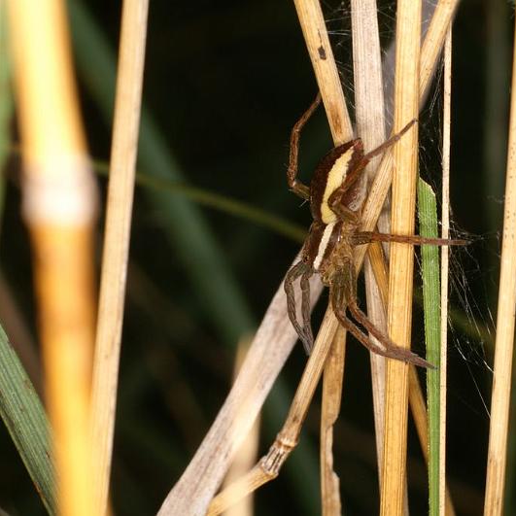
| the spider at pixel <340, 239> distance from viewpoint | 14.3 centimeters |
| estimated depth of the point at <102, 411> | 13.1 centimeters |
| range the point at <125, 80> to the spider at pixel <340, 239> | 2.9 centimeters |
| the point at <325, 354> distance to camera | 13.5 centimeters |
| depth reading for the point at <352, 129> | 13.8 centimeters |
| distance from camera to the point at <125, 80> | 13.2 centimeters |
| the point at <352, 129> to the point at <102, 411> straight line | 3.9 centimeters |
